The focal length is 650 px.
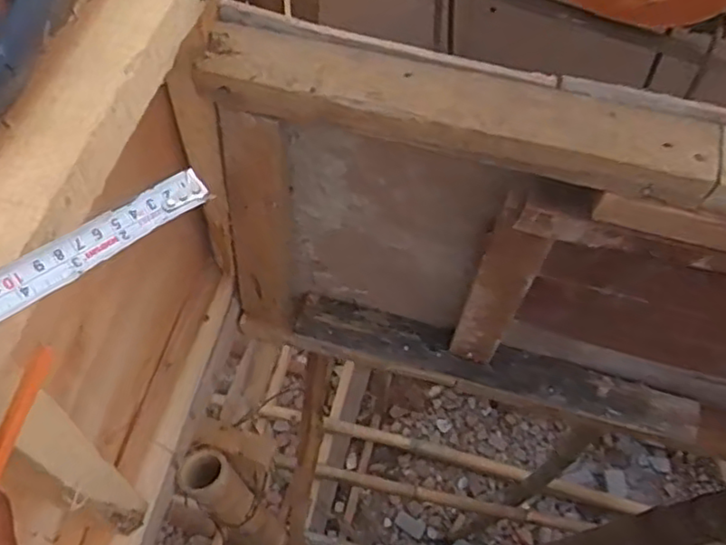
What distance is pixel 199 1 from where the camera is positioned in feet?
1.54

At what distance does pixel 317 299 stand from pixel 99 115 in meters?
0.51

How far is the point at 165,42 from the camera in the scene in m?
0.43

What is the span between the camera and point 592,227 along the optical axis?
1.712 feet

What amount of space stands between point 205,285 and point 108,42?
17.90 inches

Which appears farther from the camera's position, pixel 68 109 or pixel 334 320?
pixel 334 320

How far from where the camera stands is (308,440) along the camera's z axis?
3.965ft

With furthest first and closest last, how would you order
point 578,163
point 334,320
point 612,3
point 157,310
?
point 334,320, point 157,310, point 578,163, point 612,3

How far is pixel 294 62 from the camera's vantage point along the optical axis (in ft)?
1.65

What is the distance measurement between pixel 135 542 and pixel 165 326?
237 millimetres

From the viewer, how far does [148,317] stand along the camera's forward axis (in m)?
0.72

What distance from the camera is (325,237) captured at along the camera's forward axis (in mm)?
764

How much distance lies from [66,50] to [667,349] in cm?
66.8

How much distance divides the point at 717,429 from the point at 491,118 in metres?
0.53

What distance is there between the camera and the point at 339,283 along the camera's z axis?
846 millimetres

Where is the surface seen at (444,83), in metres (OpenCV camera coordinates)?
(0.062, -0.142, 0.492)

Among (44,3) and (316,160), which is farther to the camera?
(316,160)

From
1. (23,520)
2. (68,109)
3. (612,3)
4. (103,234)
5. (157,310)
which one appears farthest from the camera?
(157,310)

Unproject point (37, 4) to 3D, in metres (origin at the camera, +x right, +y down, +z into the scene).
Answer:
(-0.171, -0.140, 0.344)

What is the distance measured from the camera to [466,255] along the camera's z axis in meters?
0.70

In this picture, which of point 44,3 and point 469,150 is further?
point 469,150

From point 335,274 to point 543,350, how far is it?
0.28m

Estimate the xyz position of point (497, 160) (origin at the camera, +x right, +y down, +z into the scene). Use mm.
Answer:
(101, -84, 494)
